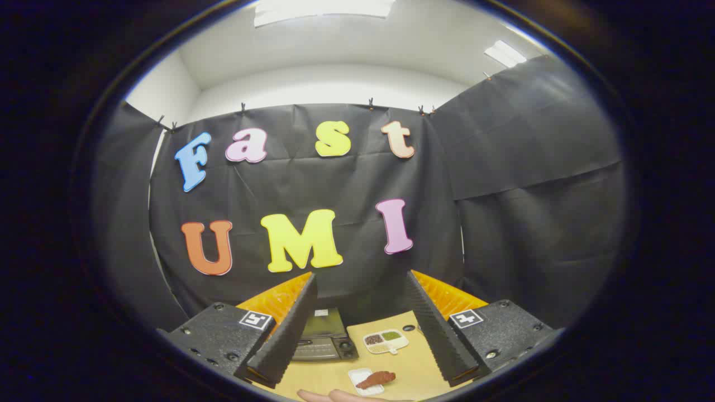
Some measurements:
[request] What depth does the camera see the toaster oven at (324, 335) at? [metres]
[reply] 0.397 metres
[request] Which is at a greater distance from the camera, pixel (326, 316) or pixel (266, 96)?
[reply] pixel (266, 96)
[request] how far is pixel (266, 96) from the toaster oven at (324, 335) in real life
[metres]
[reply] 1.507 metres
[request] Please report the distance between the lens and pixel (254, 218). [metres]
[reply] 0.736 metres
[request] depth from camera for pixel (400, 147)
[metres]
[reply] 1.030 metres
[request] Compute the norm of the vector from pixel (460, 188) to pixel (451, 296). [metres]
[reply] 1.034 metres
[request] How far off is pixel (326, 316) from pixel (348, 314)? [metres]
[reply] 0.256 metres
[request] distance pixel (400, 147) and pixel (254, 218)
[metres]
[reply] 0.928 metres
